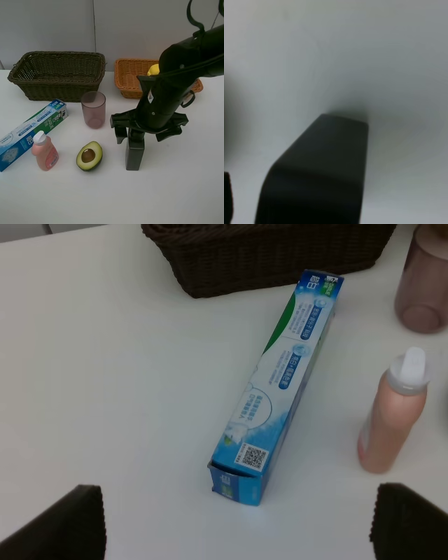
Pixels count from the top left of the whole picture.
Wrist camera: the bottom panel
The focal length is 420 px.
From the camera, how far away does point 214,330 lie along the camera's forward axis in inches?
18.44

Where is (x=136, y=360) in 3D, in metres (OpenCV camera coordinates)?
(-0.098, -0.036, 0.449)

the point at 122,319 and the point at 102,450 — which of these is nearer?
the point at 102,450

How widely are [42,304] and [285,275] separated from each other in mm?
286

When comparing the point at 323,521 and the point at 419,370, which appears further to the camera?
the point at 323,521

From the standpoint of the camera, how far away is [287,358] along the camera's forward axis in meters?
0.368

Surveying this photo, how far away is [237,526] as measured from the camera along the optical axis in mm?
344

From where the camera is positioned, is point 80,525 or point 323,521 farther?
point 323,521

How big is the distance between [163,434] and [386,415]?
19.7 cm

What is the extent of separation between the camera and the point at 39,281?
527mm

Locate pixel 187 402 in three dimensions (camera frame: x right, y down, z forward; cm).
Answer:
(-4.0, 0.8, 41.5)

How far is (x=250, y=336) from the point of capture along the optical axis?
0.461m

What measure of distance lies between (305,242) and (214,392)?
189 millimetres

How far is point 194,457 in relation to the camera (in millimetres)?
381

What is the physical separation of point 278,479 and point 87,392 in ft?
0.685

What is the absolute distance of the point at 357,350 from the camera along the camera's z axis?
17.45 inches

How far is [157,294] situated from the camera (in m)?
0.506
